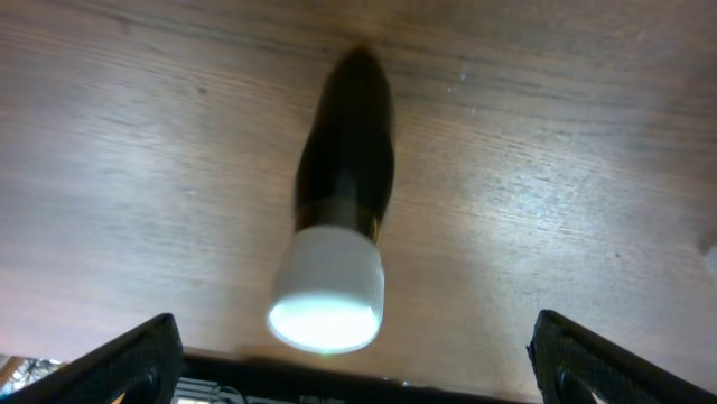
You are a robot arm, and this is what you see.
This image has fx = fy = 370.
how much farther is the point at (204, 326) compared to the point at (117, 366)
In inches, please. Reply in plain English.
Seen from the camera, the point at (204, 326) lies further off than the point at (117, 366) by about 9.8 in.

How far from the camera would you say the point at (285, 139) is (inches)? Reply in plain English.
The point at (285, 139) sits 7.5 in from the camera.

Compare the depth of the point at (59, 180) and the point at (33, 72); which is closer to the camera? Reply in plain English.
Looking at the point at (59, 180) and the point at (33, 72), the camera sits closer to the point at (33, 72).

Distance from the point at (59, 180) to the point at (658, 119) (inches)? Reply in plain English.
Measured point to point, the point at (658, 119) and the point at (59, 180) are 12.9 in apart.

